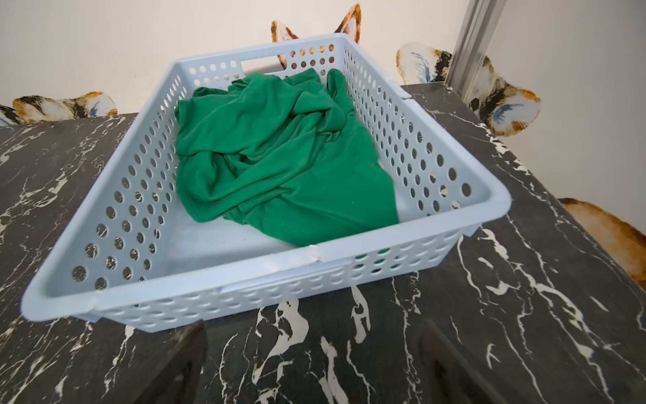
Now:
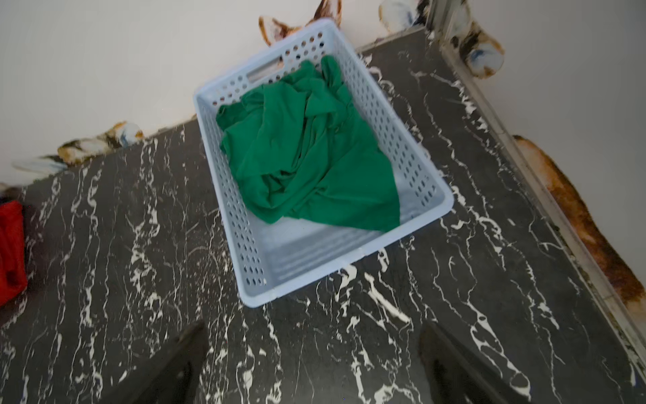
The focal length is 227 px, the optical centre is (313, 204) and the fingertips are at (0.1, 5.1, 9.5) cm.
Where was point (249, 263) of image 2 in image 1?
[116, 251]
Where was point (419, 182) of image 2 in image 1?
[435, 195]
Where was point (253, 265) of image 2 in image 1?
[122, 260]
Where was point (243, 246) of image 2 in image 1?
[122, 224]
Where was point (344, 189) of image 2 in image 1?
[320, 199]
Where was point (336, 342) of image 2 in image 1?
out of view
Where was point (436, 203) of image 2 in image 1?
[473, 203]
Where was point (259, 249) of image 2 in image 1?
[162, 251]
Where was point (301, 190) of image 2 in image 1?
[259, 183]
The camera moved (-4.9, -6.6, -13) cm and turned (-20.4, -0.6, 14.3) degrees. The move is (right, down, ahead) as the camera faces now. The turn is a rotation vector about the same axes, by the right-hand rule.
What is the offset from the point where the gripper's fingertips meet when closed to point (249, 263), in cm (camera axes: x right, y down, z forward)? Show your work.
Match in image 1: (116, 251)
Lens distortion: small
With the camera's turn undone = (116, 251) rotated by (20.4, 0.6, -14.3) degrees = (136, 215)
Disparity in x = 136 - 249 = -113 px
Pixels from centre = 136 - 313 = -177 px
Depth = (focal length * move right - pixels from centre * move ahead) / disparity = (227 * (-4.9) - (-177) * (-13)) / (-113) = (-1112.3 - 2301) / (-113) = -3413.3 / (-113) = 30.2 cm
Right of the camera ≈ -8.5 cm
Down from the camera ≈ 7.2 cm
From the fingertips = (right, down, depth) - fingertips = (-8.5, 7.2, 30.2) - (0.1, 5.1, 9.5) = (-8.6, 2.1, 20.7) cm
Is that point where the fingertips would close? no
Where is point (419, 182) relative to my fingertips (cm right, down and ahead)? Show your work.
Match in image 1: (435, 195)
Lens distortion: small
With the camera's turn undone = (435, 195) rotated by (20.4, 0.6, -14.3) degrees = (434, 74)
Disparity in y = 74 - 182 = -108 px
Pixels from centre = 74 - 204 = -130 px
Depth = (focal length * move down - pixels from centre * move ahead) / disparity = (227 * (-6.6) - (-130) * (-13)) / (-108) = (-1498.2 - 1690) / (-108) = -3188.2 / (-108) = 29.5 cm
Right of the camera ≈ 13.8 cm
Down from the camera ≈ -2.7 cm
From the fingertips = (right, down, depth) - fingertips = (13.8, -2.7, 29.5) - (0.1, 5.1, 9.5) = (13.7, -7.8, 20.0) cm
Is that point where the fingertips would close? no
